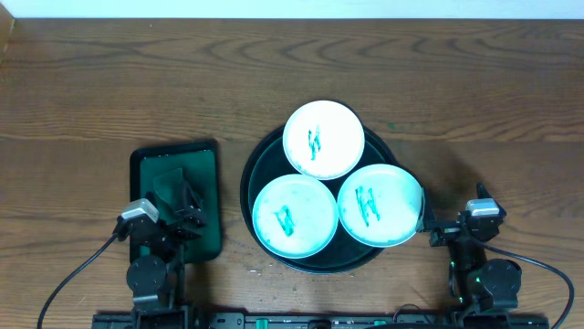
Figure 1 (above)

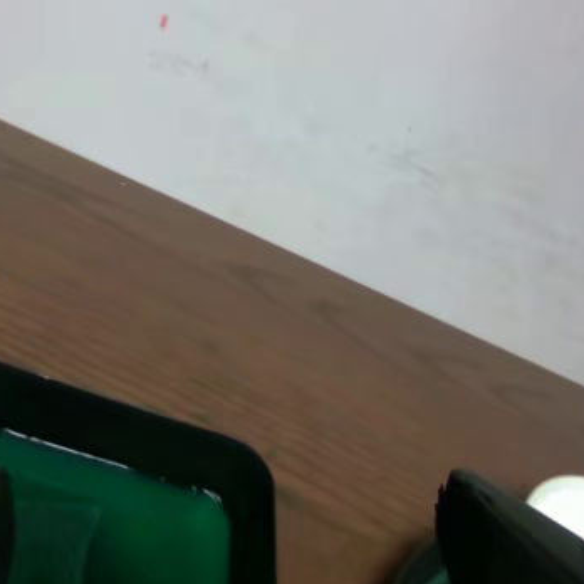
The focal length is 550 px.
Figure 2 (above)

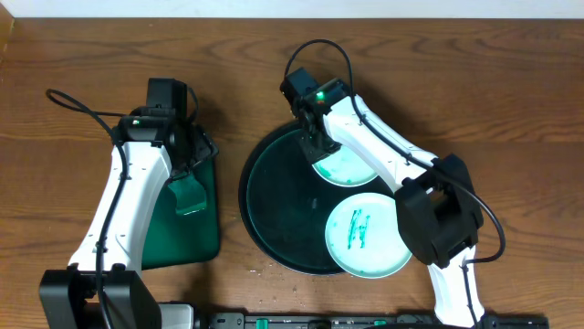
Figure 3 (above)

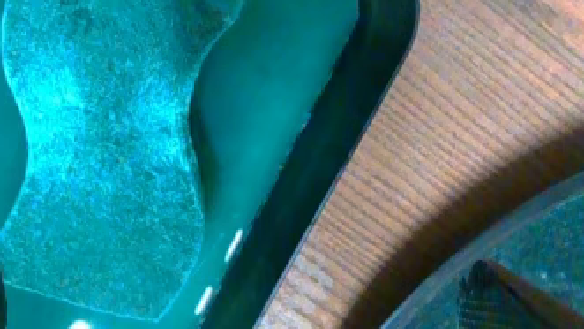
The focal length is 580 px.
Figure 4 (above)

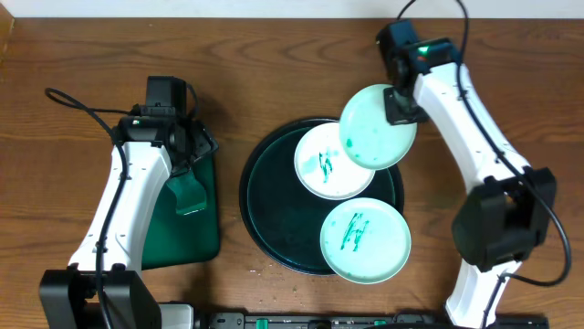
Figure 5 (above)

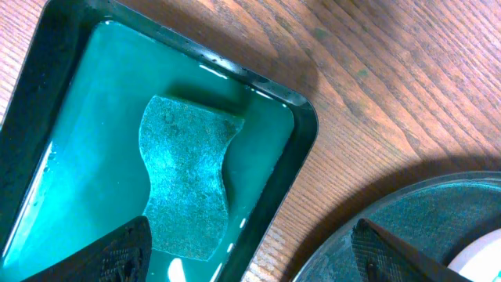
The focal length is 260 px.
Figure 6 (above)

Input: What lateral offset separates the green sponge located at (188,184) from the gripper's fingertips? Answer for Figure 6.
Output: 4.6 cm left.
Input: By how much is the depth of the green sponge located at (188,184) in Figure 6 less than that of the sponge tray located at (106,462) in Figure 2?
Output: 9.9 cm.
